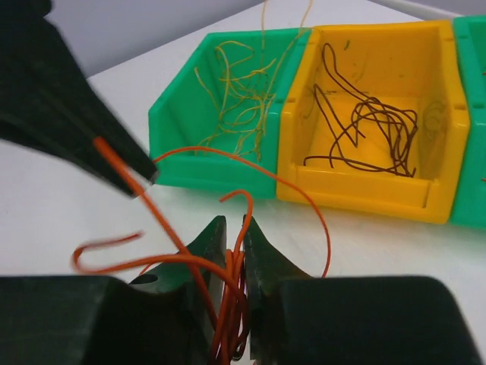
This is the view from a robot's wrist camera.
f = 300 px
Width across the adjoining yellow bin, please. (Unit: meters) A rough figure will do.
0.12 m
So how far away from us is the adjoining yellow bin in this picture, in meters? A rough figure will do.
0.29 m
